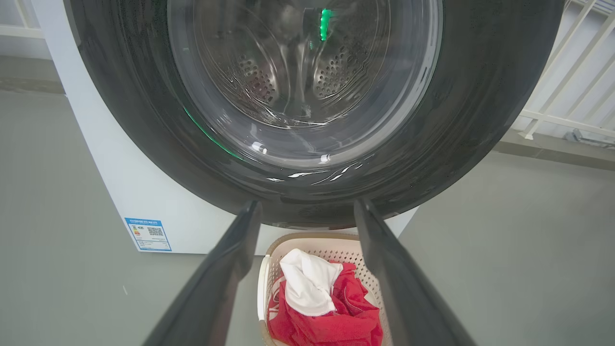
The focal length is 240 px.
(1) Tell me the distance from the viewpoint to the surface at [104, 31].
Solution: Roughly 0.246 m.
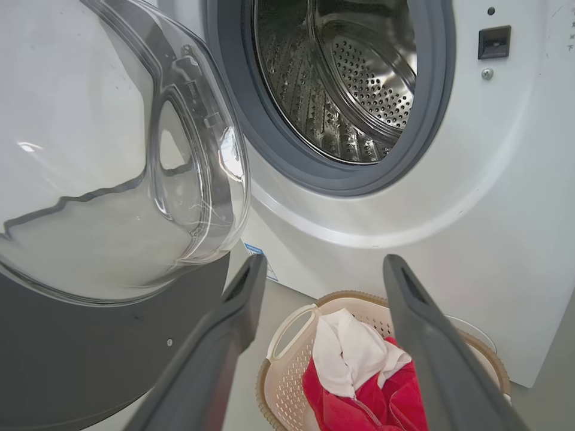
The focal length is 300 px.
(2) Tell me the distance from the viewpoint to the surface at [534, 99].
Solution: Roughly 0.206 m.
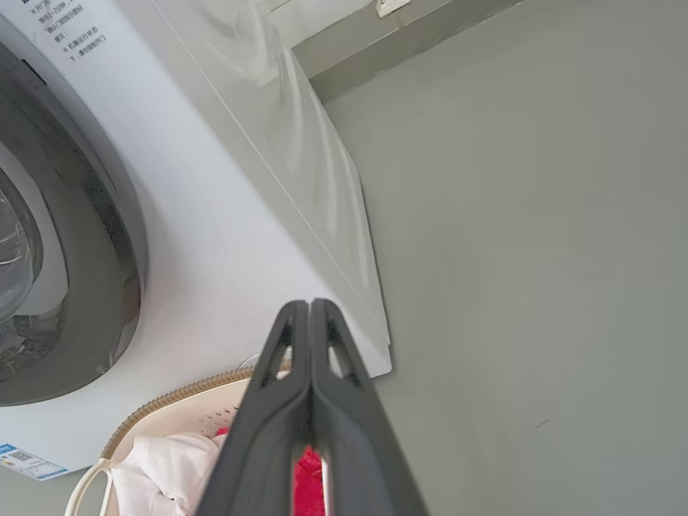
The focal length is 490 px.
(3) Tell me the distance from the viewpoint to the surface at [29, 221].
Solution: Roughly 0.369 m.
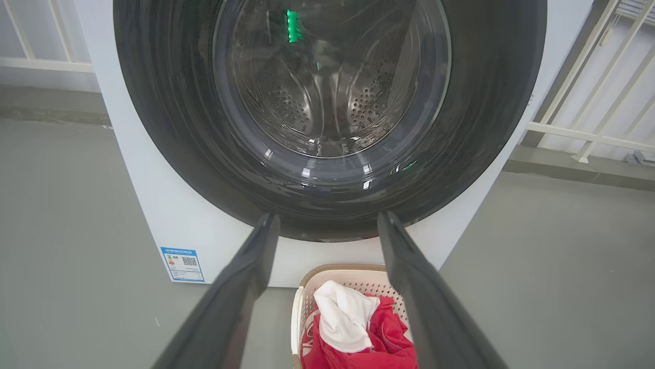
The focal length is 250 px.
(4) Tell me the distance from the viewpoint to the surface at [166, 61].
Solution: Roughly 0.298 m.
